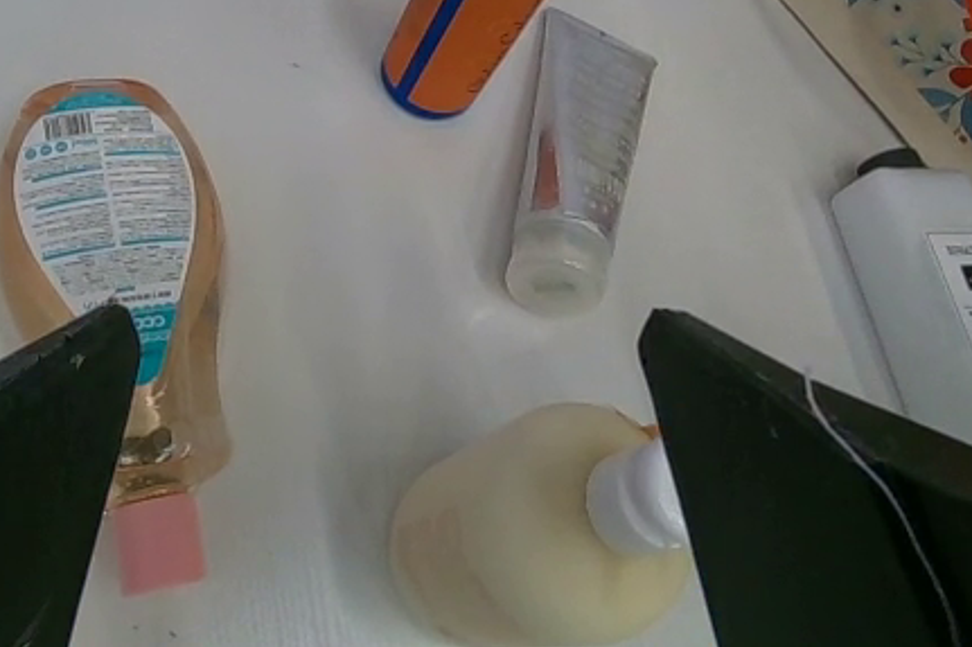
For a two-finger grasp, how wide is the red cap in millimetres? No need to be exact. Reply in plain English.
Looks like 29 millimeters.
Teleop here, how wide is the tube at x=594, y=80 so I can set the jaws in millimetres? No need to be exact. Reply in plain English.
I'd say 53 millimeters.
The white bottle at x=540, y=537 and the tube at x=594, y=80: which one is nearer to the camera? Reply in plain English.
The white bottle, I think.
